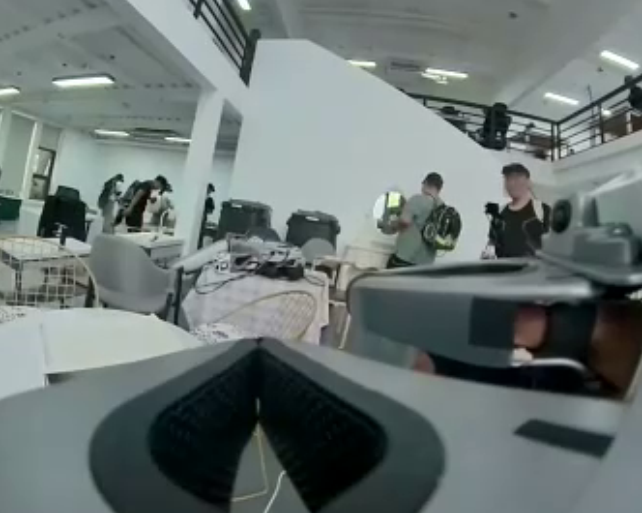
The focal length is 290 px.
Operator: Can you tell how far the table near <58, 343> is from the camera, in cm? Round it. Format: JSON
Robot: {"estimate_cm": 37}
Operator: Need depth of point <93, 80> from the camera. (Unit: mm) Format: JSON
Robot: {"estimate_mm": 2490}
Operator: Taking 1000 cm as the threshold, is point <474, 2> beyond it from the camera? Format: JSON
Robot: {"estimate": false}
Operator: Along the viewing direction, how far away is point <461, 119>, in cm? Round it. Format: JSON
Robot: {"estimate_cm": 541}
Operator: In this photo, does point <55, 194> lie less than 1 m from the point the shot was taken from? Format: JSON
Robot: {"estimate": false}
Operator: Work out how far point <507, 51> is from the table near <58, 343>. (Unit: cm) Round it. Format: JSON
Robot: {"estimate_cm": 937}
